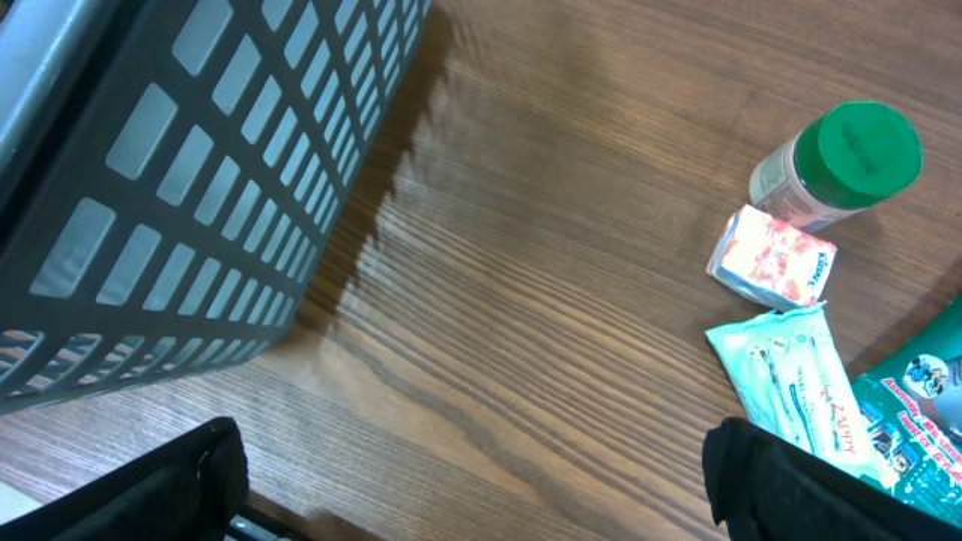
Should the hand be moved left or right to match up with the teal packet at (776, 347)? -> right
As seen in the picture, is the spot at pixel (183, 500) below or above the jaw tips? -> below
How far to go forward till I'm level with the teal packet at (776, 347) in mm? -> 203
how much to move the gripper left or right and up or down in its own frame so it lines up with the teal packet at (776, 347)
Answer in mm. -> right 201; down 119
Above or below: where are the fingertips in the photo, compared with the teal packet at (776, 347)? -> below
